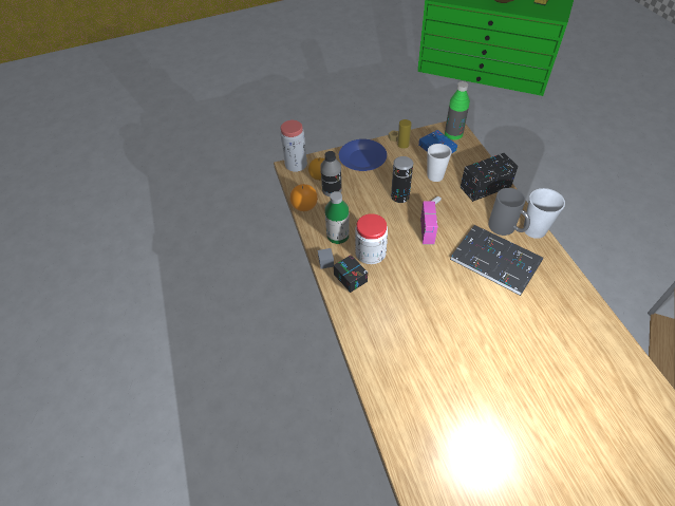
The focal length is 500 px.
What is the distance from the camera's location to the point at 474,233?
52.24 inches

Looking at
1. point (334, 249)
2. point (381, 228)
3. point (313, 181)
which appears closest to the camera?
point (381, 228)

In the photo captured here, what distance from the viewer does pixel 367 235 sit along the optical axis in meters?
1.204

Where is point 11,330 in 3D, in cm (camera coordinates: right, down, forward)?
(-135.2, 31.9, 207.1)

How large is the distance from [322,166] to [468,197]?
0.424 meters

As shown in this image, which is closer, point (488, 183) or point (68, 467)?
point (488, 183)

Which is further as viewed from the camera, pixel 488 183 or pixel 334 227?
pixel 488 183

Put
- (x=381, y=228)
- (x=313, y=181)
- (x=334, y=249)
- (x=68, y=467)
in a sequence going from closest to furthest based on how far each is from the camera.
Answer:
(x=381, y=228) → (x=334, y=249) → (x=313, y=181) → (x=68, y=467)

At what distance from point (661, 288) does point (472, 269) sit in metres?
1.312

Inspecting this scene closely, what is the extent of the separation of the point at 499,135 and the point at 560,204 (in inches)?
62.40

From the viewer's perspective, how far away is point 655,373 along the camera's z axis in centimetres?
108.6

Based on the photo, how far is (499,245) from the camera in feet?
4.265

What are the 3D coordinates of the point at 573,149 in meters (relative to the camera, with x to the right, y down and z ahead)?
(1.244, -0.547, 2.646)

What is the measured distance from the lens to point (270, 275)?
86.72 inches

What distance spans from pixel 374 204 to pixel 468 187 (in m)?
0.268

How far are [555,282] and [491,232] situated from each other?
20.1 cm

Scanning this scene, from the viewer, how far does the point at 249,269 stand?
222.4 centimetres

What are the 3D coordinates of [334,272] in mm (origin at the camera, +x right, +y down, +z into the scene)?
(-8, 48, 1261)

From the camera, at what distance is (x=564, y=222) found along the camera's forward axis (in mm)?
2337

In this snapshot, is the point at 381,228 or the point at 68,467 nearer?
the point at 381,228

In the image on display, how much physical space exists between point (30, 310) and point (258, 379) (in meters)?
1.060

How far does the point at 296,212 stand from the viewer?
1.413 metres

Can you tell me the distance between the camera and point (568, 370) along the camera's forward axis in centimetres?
109.7
